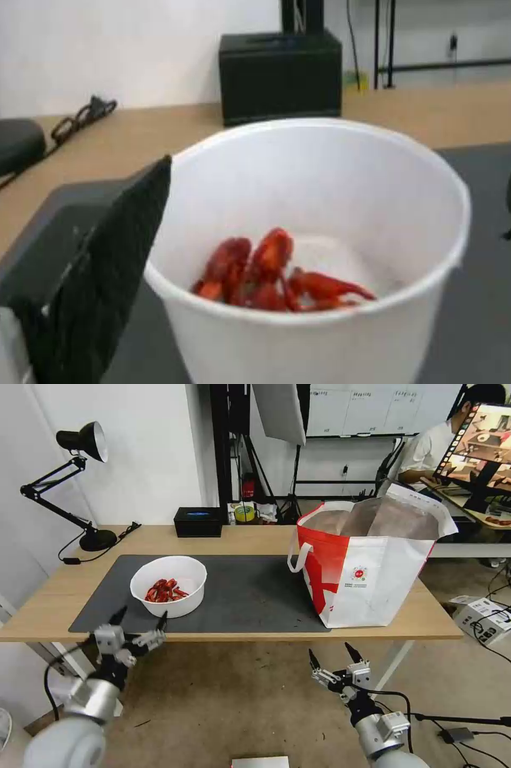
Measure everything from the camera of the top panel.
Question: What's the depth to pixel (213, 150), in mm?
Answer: It's roughly 361 millimetres from the lens.

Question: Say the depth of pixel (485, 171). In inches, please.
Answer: Close to 19.3 inches.

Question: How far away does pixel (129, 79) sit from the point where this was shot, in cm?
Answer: The camera is 77.2 centimetres from pixel (129, 79).

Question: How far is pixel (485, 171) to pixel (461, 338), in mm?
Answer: It's about 254 millimetres.

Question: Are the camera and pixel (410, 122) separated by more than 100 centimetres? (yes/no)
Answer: no

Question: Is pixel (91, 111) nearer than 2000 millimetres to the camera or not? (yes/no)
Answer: yes

